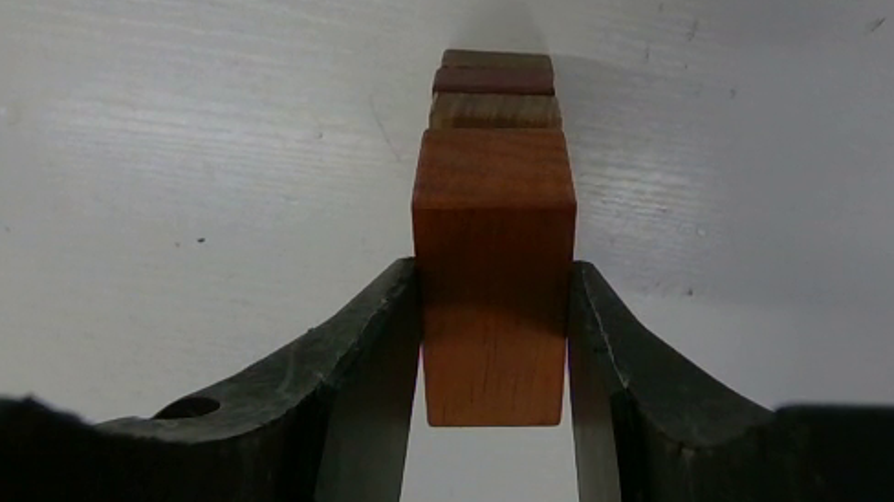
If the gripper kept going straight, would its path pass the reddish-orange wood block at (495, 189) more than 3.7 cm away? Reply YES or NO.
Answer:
NO
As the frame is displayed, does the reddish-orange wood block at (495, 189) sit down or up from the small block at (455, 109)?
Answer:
down
